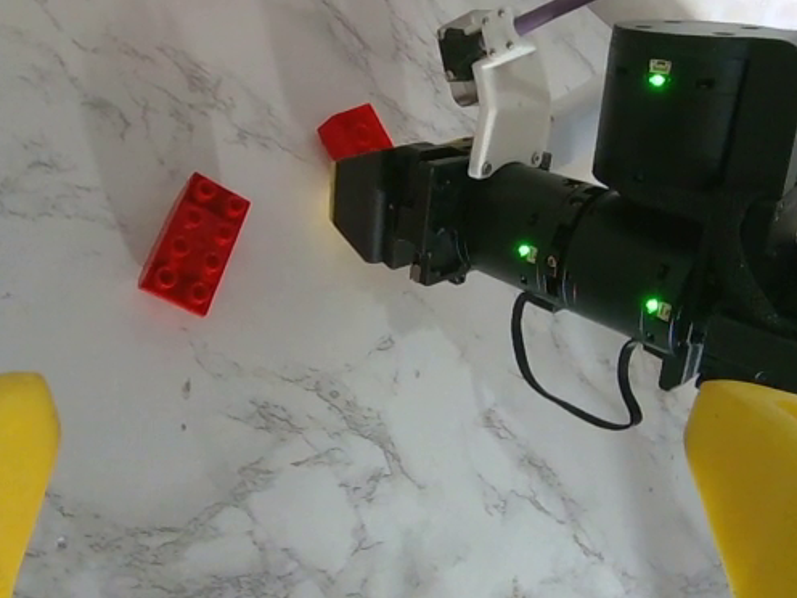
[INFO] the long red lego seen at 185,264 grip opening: 3.3cm.
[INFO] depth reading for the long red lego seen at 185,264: 28.3cm.
